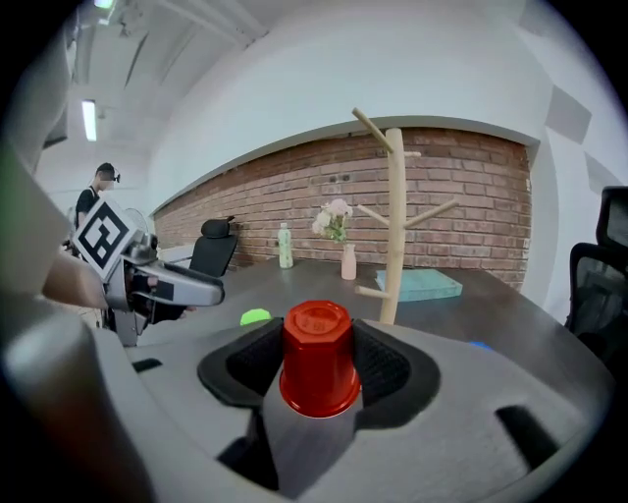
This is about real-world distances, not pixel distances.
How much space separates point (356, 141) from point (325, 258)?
65.9cm

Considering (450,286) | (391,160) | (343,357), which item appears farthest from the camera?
(450,286)

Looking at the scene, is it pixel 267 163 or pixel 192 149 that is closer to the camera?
pixel 267 163

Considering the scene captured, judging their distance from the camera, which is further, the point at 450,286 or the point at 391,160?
the point at 450,286

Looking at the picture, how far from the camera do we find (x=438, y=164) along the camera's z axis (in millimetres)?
523

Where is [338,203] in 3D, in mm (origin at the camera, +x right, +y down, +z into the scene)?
(81, -152, 506)

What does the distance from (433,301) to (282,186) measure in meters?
0.939

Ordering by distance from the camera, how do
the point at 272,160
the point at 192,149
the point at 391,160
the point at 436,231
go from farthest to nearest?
the point at 192,149
the point at 272,160
the point at 436,231
the point at 391,160

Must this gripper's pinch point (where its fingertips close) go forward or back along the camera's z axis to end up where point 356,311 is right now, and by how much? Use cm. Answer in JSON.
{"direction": "forward", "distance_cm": 24.2}

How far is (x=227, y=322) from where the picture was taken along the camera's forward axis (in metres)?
0.305

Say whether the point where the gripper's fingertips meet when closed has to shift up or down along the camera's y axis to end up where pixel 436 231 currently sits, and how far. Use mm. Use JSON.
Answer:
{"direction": "up", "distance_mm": 126}

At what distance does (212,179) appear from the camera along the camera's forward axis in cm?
118.8

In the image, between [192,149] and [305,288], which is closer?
[305,288]

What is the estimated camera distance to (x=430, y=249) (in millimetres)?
604

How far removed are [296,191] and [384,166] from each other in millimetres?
498

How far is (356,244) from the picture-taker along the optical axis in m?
0.754

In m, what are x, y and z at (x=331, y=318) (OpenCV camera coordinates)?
(0.012, 0.054, 0.104)

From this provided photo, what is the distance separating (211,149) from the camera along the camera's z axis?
3.087 ft

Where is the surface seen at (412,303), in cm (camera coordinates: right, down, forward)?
(27.2, 15.7, 35.4)

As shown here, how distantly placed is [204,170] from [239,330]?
4.850ft

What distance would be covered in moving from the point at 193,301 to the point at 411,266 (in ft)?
2.634

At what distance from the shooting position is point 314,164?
0.775m

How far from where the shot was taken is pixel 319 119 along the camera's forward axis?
58.2cm

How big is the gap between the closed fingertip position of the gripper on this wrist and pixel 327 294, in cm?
35.8

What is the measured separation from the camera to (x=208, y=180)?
1.216 meters

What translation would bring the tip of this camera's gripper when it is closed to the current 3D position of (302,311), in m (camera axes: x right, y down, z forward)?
(-0.002, -0.003, 0.002)

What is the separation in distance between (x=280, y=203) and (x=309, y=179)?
24.6 centimetres
